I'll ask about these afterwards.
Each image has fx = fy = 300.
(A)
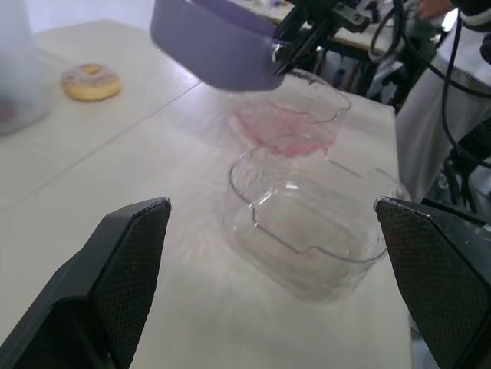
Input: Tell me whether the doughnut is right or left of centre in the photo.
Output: Left
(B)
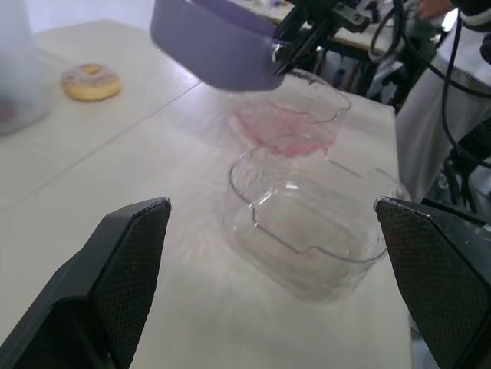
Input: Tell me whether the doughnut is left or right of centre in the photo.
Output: Left
